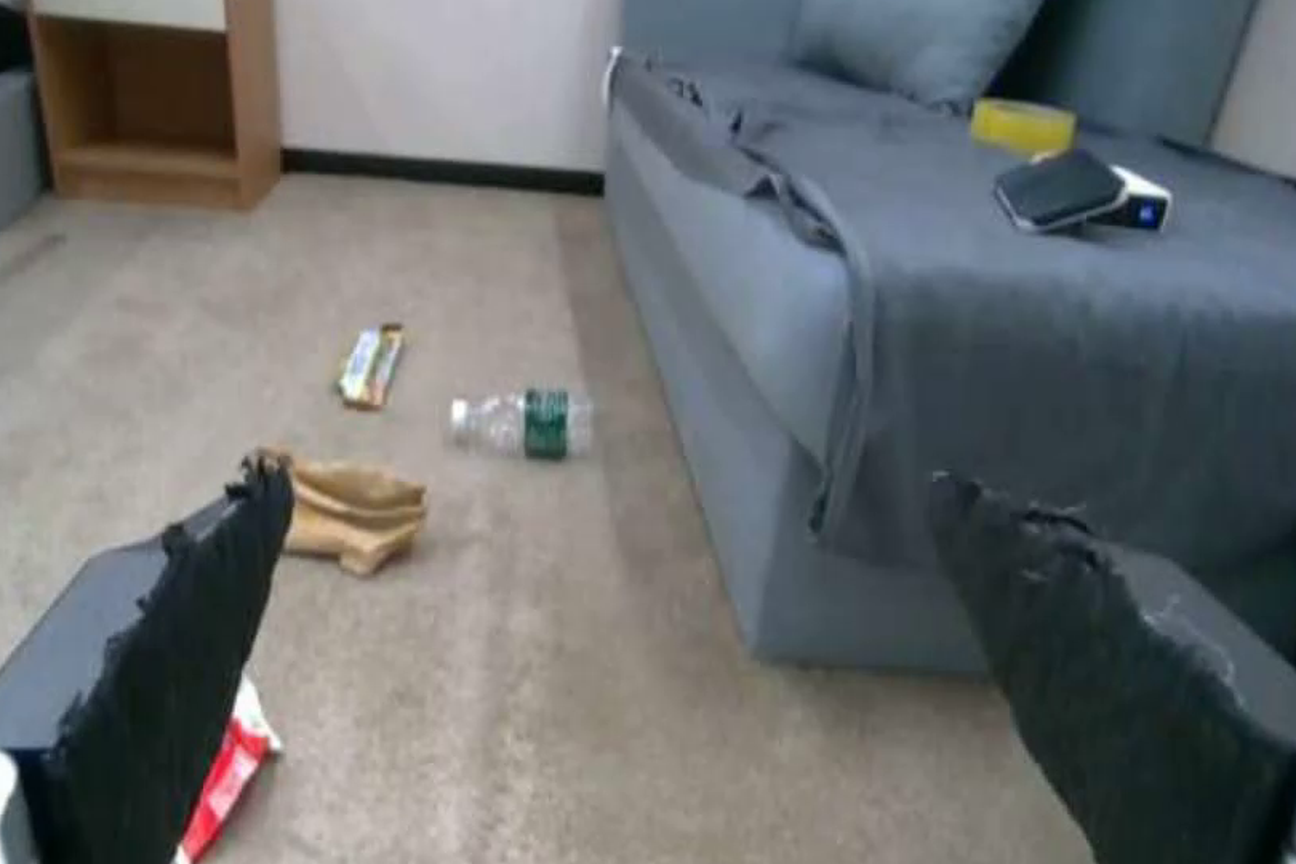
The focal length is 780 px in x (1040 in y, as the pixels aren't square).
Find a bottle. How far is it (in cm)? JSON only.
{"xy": [541, 424], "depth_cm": 96.7}
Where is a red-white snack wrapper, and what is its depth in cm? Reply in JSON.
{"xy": [253, 740], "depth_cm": 57.6}
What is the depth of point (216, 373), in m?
1.088
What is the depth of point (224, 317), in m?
1.244
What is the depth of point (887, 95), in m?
1.274
